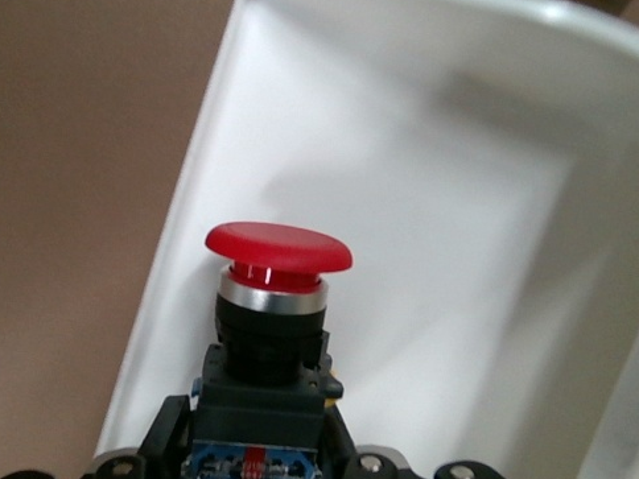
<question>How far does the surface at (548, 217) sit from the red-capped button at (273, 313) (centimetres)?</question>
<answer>Approximately 11.5 centimeters</answer>
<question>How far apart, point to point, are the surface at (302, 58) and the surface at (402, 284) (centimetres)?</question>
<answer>Approximately 9.1 centimeters</answer>
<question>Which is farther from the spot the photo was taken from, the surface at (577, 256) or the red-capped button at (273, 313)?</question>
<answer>The surface at (577, 256)</answer>
